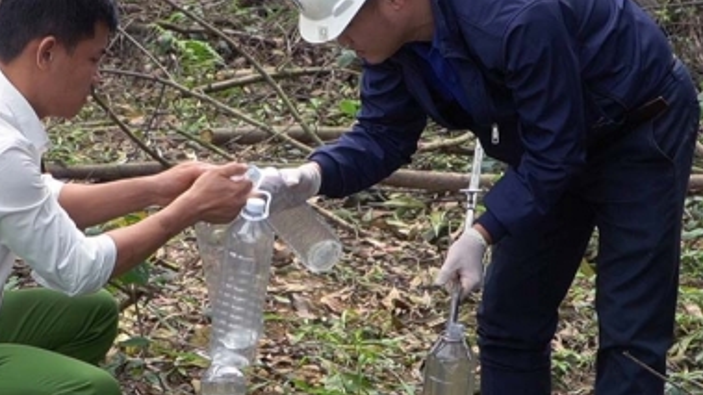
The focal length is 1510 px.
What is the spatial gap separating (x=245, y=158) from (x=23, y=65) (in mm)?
3183

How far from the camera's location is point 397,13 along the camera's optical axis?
358 cm

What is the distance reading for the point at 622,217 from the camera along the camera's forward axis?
3.75m

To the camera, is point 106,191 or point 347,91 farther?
point 347,91

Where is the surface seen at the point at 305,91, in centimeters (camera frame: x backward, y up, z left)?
(-797, 56, 24)

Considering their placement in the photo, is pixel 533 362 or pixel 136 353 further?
pixel 136 353

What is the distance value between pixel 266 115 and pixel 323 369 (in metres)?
2.67

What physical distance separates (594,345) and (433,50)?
224 cm

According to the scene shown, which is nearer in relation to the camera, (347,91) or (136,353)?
(136,353)

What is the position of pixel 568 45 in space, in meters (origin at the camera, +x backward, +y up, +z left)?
(-3.50, 0.35, -0.50)

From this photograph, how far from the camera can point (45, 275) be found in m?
3.65

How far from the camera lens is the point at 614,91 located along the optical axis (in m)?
3.64

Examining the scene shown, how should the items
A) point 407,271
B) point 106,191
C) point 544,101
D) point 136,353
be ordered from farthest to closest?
point 407,271 → point 136,353 → point 106,191 → point 544,101

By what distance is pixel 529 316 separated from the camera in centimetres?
399

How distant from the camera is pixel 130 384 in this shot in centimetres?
478

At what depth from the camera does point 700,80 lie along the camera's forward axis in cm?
810

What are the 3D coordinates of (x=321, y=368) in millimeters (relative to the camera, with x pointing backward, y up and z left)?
(-5150, -580, 101)

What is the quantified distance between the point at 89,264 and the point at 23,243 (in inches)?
6.8

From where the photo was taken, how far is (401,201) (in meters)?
6.77

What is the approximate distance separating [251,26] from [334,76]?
1.02 m

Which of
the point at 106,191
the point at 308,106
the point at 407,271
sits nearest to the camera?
the point at 106,191

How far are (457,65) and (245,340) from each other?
1.29 meters

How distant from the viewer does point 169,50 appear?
833 cm
